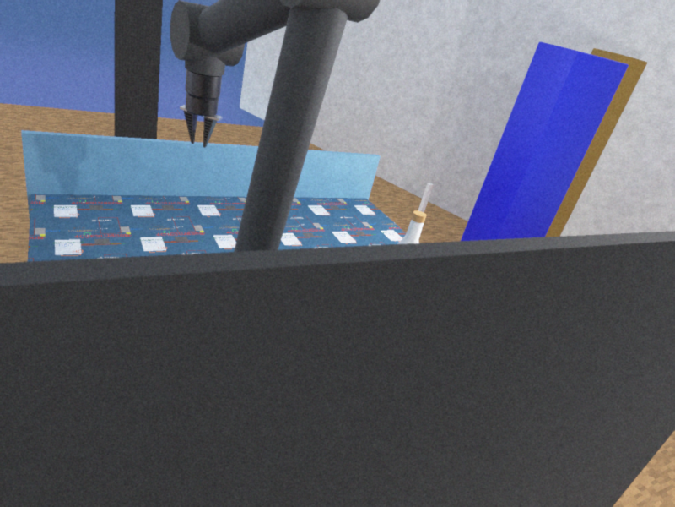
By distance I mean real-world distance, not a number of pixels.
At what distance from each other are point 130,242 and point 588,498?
1.224m

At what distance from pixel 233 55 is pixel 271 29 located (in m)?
0.216

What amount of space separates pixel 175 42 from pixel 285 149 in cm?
40.5

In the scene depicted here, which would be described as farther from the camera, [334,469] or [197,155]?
[197,155]

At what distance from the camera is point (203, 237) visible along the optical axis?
1.372m

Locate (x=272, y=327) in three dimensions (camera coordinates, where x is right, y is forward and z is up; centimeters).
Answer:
(-4.2, 30.6, -4.8)

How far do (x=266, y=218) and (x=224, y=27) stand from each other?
0.347m

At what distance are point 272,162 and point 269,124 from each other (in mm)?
62

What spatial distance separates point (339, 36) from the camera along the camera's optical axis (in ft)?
2.265

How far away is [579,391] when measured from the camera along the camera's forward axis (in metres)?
0.621

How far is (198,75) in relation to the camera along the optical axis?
0.980 metres

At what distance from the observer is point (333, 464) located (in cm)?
43.1

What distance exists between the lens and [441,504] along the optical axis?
60.8 cm

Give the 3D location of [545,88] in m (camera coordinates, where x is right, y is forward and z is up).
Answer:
(0.992, 2.255, 0.786)

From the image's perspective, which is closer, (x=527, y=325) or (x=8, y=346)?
(x=8, y=346)

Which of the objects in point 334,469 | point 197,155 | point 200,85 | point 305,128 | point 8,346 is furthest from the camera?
point 197,155

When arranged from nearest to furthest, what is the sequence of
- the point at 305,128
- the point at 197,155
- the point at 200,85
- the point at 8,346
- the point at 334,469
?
the point at 8,346 → the point at 334,469 → the point at 305,128 → the point at 200,85 → the point at 197,155

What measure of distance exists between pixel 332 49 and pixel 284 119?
12.6 cm

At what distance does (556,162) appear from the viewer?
2.445 metres

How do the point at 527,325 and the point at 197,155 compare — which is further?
the point at 197,155

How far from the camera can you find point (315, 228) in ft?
5.225

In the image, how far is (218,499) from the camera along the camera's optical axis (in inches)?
14.90

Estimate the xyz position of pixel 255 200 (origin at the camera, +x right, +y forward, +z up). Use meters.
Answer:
(-0.145, 0.831, 0.093)
